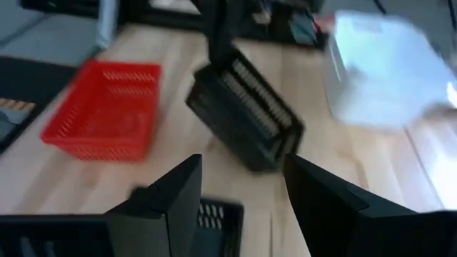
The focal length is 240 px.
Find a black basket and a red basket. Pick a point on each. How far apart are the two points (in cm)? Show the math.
Black basket: at (233, 101), depth ≈ 24.3 cm
Red basket: at (98, 128), depth ≈ 33.2 cm
Gap in the image plane ≈ 19.2 cm
Depth gap = 33.2 − 24.3 = 8.9 cm
Distance = √(gap in the image plane² + depth gap²) = √(19.2² + 8.9²) = 21.2 cm
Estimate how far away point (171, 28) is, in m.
0.542
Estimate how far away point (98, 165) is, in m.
0.303
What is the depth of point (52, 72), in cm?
41.6
